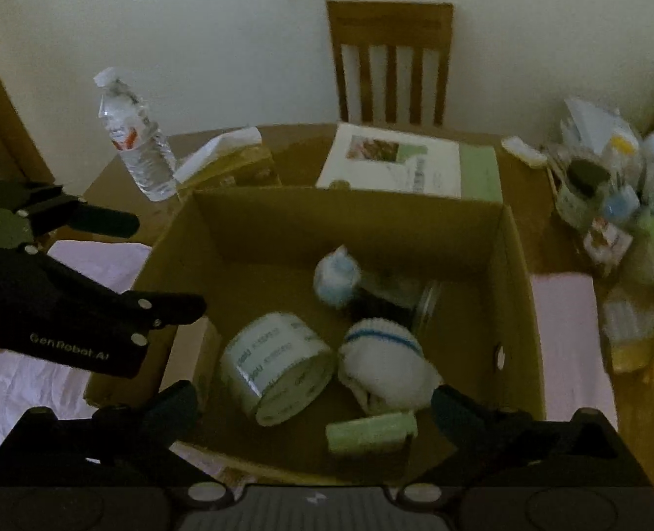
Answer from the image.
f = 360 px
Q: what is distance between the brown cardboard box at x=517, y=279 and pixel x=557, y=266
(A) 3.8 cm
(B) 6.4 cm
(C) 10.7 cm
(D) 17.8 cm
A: D
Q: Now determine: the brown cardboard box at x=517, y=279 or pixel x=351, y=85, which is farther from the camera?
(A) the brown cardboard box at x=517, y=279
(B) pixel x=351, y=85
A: B
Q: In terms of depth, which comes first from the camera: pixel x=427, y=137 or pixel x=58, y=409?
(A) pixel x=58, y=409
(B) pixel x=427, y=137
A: A
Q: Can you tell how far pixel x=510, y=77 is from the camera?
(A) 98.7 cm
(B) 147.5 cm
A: A
